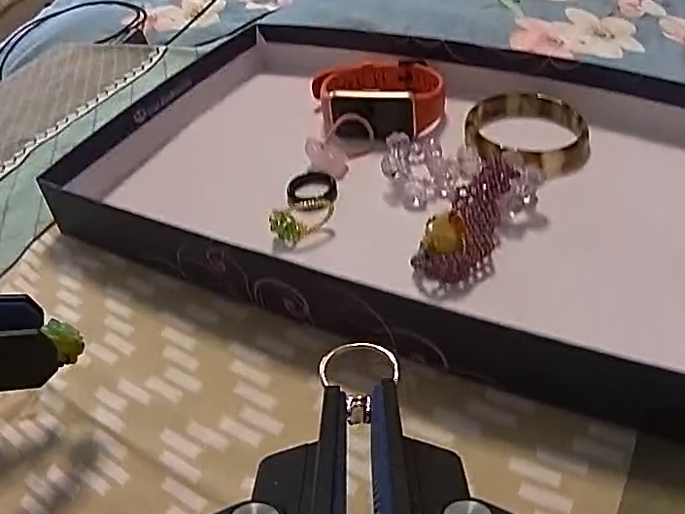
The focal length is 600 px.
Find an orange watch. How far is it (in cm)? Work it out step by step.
Pixel: (390, 94)
Edges: (321, 103), (445, 99)
Size in pixels = √((445 - 321)² + (103 - 99)²) = 124 px
Actual size ≈ 6.2 cm
Depth = focal length · actual size / size in pixels = 600 · 6.2 / 124 = 30.0 cm
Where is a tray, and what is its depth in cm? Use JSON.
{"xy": [628, 310], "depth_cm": 20.0}
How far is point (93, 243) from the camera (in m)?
0.259
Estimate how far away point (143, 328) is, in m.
0.220
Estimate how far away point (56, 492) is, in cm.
16.8
